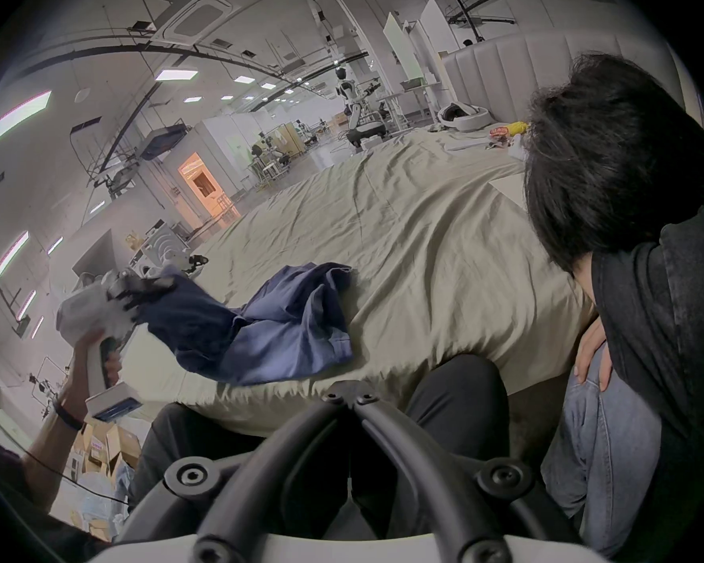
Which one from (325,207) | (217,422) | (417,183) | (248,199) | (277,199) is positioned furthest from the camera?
(248,199)

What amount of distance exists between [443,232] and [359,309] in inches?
7.28

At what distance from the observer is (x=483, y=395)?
15.8 centimetres

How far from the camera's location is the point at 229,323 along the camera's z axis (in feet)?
1.16

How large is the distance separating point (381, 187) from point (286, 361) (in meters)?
0.49

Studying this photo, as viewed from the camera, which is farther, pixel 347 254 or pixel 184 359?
pixel 347 254

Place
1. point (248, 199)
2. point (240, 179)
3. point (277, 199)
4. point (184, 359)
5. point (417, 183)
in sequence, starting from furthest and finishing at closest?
point (240, 179) > point (248, 199) > point (277, 199) > point (417, 183) > point (184, 359)

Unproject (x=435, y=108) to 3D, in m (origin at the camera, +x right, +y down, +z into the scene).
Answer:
(1.575, -3.308, 3.327)

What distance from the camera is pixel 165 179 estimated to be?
5.39 meters

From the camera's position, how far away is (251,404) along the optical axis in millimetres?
276

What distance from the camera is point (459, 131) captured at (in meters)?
0.70

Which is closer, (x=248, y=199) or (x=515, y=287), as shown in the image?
(x=515, y=287)

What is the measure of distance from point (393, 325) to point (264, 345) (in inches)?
7.22

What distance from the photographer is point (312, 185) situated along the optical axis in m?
0.92

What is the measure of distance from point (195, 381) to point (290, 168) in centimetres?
639.5

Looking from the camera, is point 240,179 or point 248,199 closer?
point 248,199

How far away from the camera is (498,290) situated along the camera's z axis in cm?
23.2

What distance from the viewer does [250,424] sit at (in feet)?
1.05

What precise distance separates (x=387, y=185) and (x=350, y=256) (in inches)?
11.11

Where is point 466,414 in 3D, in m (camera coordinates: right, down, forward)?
(0.093, 0.107, 0.149)

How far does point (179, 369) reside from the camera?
1.287ft

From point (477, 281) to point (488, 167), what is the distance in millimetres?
368

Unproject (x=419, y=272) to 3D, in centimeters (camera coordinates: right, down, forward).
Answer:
(9.2, -1.3, 30.1)
